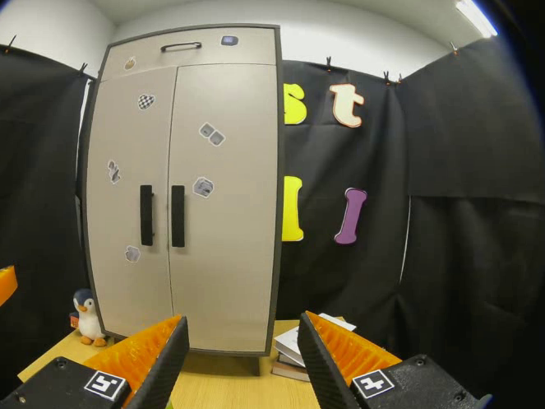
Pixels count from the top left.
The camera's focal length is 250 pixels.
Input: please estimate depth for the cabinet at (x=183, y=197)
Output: About 0.506 m.
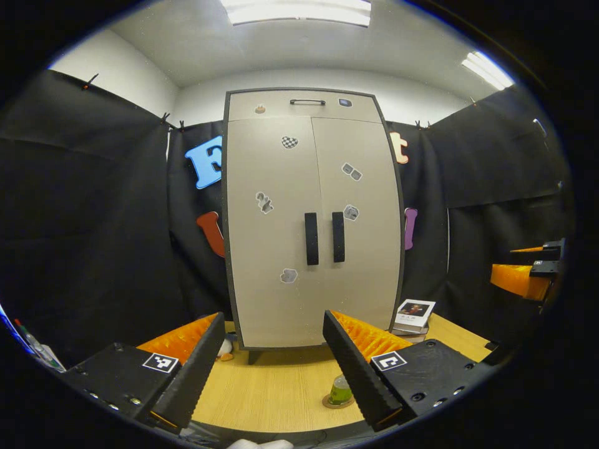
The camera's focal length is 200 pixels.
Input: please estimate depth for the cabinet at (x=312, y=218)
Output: About 0.497 m.
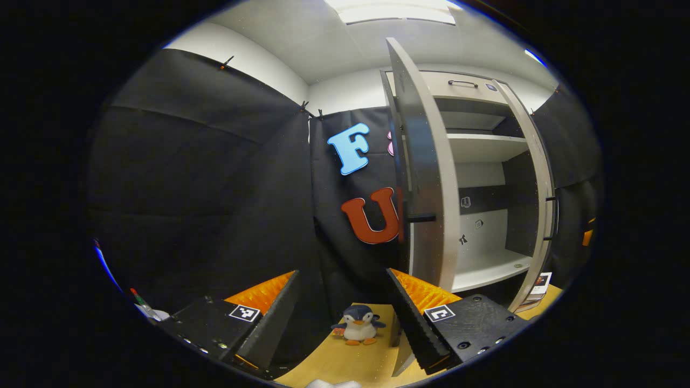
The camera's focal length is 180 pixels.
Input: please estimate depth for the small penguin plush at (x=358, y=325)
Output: About 0.484 m.
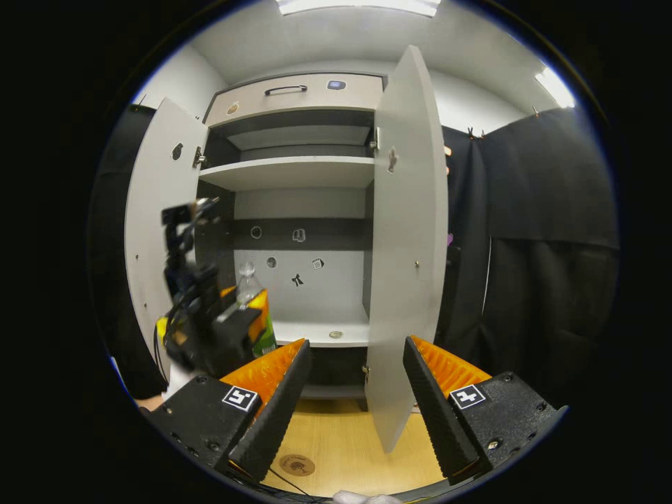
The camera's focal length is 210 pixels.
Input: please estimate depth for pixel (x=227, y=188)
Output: About 0.585 m.
